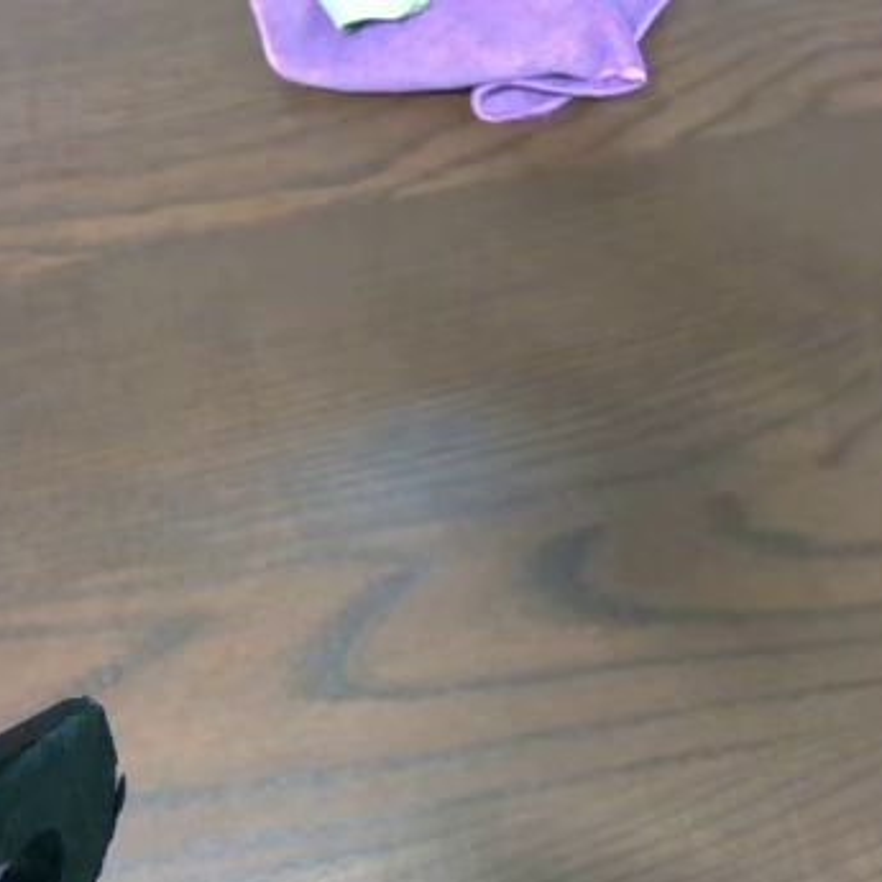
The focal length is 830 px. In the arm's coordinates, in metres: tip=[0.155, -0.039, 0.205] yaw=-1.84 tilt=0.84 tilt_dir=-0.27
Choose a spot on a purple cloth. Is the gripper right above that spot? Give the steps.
Purple cloth: at (538, 52)
Spot straight below the gripper: (504, 801)
Error right in the picture ≈ 0.013 m
Error up in the picture ≈ 0.319 m
Picture right, in the arm's axes = (cos(yaw), sin(yaw)) = (cos(-1.84), sin(-1.84)) = (-0.266, -0.964)
Picture up, in the arm's axes = (-sin(yaw), cos(yaw)) = (0.964, -0.266)
Move = error right × picture right + error up × picture up = 0.013 × (-0.266, -0.964) + 0.319 × (0.964, -0.266) = (0.304, -0.097) m
Target = tip + move = (0.155, -0.039) + (0.304, -0.097) = (0.459, -0.136) m
Distance to move = √(0.304² + (-0.097)²) = 0.319 m
Lined up (within 0.02 m)? 0.319 ≥ 0.02, so no
